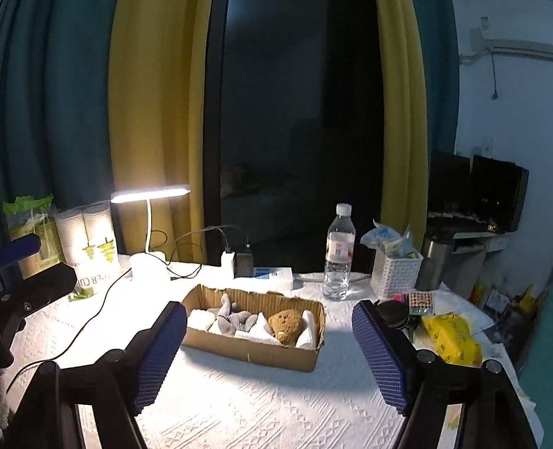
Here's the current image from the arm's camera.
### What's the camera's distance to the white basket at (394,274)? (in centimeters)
55.4 cm.

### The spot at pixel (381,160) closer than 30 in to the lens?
No.

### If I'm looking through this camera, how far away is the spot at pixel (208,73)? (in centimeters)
80.5 cm.

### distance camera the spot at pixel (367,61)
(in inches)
38.4 in.

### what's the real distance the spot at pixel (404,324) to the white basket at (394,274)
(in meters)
0.134 m.

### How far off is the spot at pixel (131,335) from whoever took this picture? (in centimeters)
42.2 cm.

